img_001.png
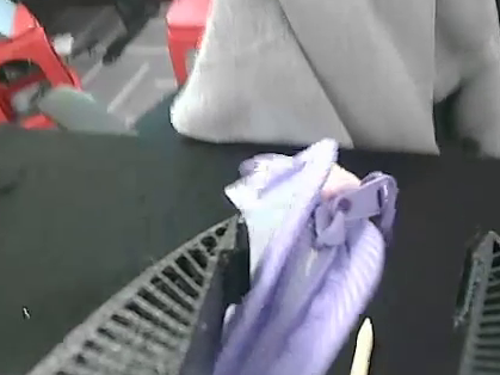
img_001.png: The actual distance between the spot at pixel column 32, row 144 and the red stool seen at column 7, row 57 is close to 0.979 meters.
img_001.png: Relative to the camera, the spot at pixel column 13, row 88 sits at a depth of 1.670 meters.
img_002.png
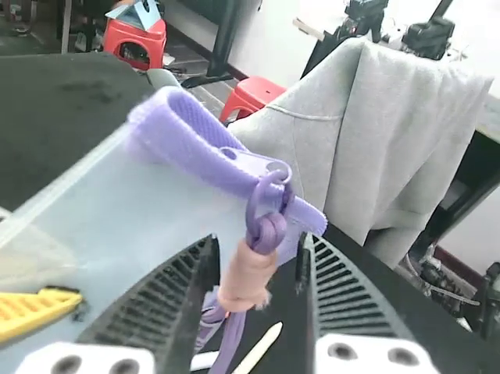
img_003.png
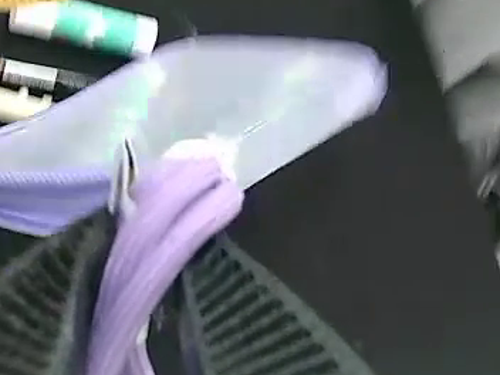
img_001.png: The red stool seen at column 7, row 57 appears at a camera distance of 1.566 meters.
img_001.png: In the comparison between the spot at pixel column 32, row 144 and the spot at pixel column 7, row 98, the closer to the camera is the spot at pixel column 32, row 144.
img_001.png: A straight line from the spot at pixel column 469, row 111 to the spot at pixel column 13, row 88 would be 1.364 meters long.
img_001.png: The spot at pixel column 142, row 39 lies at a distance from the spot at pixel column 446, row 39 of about 1.816 meters.
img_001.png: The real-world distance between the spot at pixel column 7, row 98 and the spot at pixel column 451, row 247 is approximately 1.528 meters.
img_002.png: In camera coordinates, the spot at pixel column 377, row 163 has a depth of 0.568 meters.
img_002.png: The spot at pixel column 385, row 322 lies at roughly 0.083 meters from the camera.
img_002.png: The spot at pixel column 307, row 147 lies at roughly 0.551 meters from the camera.
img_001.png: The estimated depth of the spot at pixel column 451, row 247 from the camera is 0.461 meters.
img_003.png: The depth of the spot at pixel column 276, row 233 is 0.416 meters.
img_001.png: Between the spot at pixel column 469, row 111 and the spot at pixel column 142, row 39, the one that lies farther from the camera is the spot at pixel column 142, row 39.
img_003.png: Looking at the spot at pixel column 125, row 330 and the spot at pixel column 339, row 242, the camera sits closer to the spot at pixel column 125, row 330.
